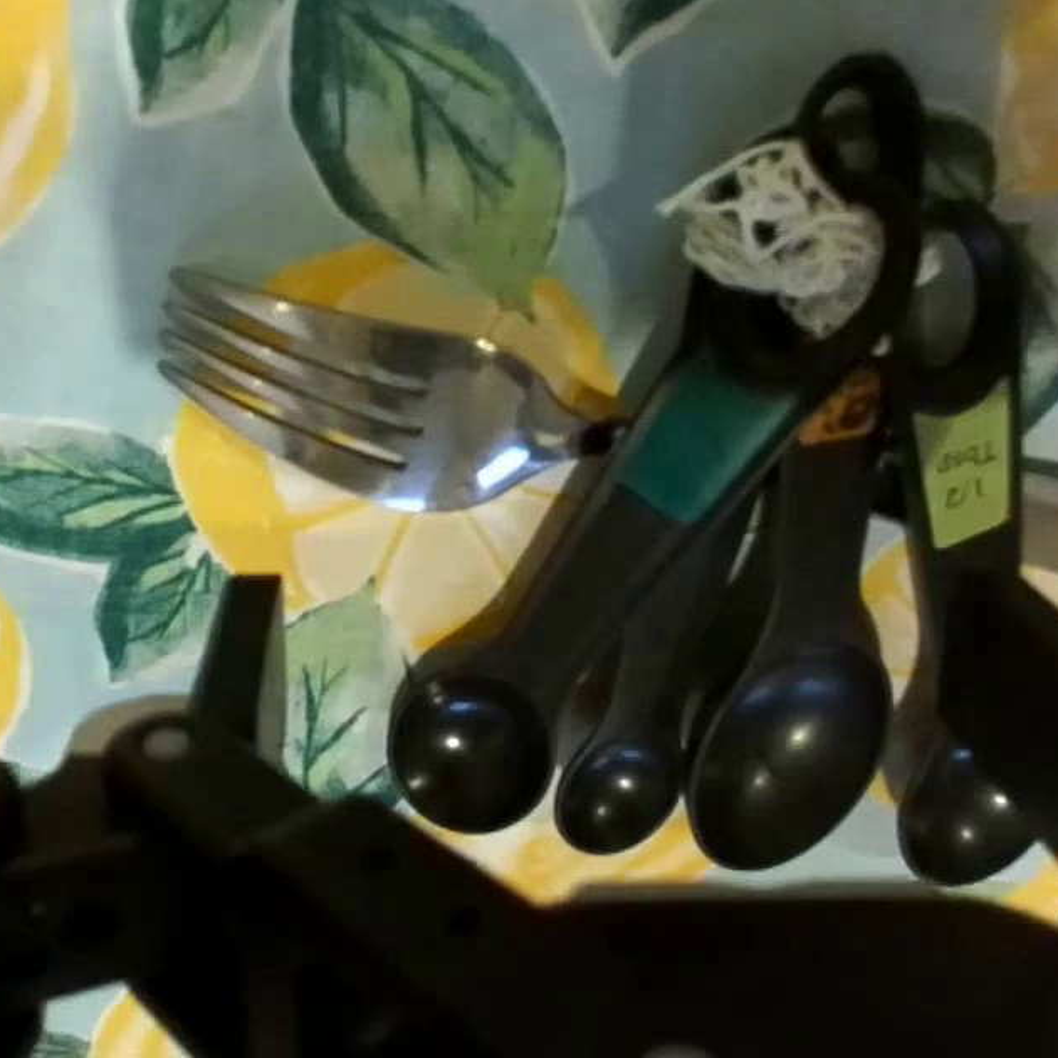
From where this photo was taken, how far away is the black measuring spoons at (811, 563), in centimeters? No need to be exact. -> Roughly 20cm.
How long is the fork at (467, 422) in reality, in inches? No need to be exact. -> Best guess, 3in.
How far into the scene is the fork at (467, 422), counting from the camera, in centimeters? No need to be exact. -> That's 19cm.
